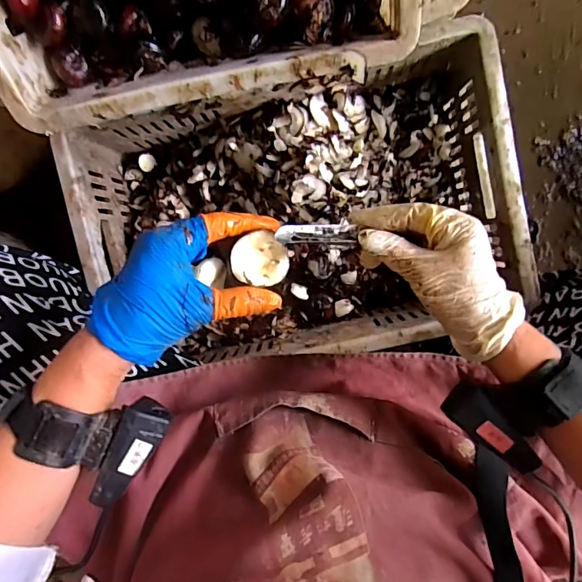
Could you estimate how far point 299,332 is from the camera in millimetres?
553

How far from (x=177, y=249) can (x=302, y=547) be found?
0.210 metres

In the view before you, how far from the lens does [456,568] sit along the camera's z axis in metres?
0.296

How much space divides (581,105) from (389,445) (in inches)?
26.50

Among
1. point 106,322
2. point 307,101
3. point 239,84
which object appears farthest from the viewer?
point 307,101

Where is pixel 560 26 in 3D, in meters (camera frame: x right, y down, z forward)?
(0.426, -0.419, 0.696)

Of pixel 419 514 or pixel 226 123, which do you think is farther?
pixel 226 123

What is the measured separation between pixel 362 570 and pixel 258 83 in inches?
14.50

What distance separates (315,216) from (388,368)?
202 mm

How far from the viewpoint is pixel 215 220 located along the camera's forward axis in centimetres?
30.5

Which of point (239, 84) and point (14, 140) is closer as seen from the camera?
point (239, 84)

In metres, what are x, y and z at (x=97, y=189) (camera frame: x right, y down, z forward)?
(-0.224, -0.118, 0.520)

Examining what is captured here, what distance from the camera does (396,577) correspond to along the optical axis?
0.924 ft

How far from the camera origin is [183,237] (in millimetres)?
291

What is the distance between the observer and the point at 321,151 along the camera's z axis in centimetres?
49.8

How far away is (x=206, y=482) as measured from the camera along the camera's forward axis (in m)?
0.355

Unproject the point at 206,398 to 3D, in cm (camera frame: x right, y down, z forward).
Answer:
(-7.6, 9.8, 40.8)

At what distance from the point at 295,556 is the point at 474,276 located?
0.713 feet

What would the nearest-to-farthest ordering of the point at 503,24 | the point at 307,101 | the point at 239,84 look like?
the point at 239,84 < the point at 307,101 < the point at 503,24

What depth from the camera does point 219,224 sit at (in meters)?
0.306

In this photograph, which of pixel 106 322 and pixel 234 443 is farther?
pixel 234 443

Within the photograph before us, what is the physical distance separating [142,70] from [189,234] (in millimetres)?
197

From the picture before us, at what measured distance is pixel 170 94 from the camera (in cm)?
37.2
